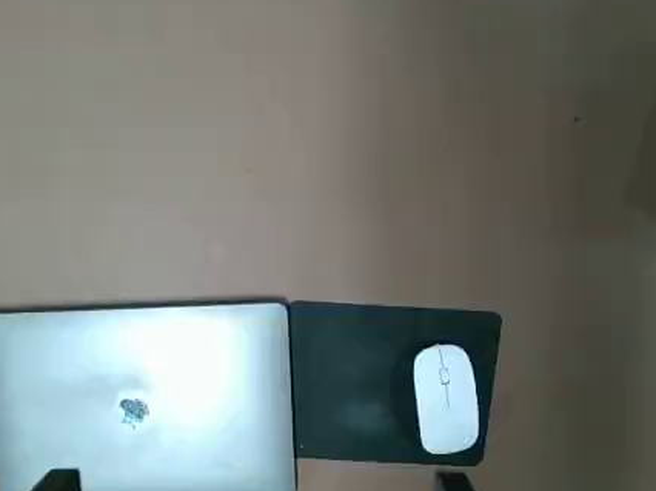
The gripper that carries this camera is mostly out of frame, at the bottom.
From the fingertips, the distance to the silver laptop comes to 45 cm.
